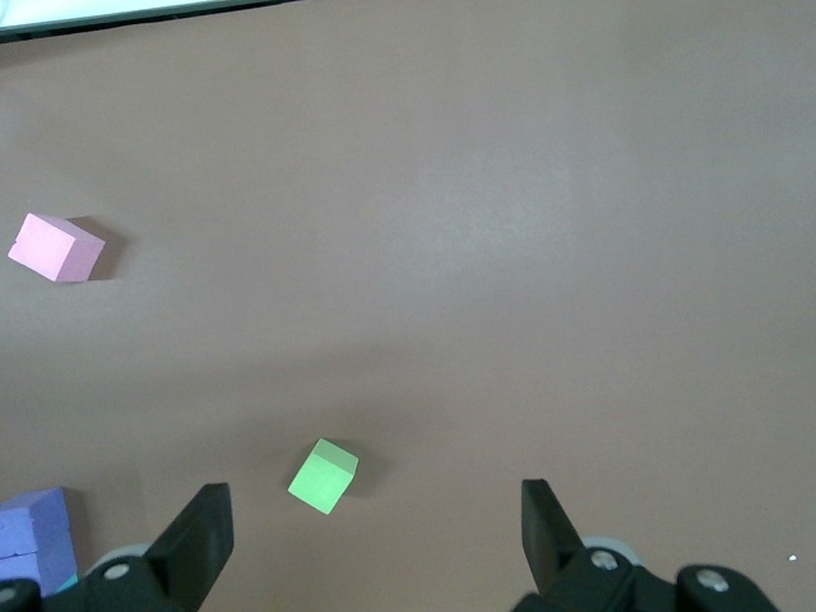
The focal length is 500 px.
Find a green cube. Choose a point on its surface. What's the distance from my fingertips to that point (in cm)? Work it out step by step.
Where the fingertips would meet: pixel (378, 487), depth ≈ 16.4 cm
Green cube: pixel (323, 476), depth ≈ 61.1 cm
Forward = object depth - fingertip depth = 61.1 - 16.4 = 44.7 cm
Right of the fingertips ≈ -9.8 cm
Down from the fingertips ≈ 14.9 cm
Total distance = sqrt(forward^2 + right^2 + down^2) = sqrt(44.7^2 + (-9.8)^2 + 14.9^2) = 48.1 cm
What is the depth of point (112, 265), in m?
0.651
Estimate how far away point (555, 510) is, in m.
0.128
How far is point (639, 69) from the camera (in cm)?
63.0
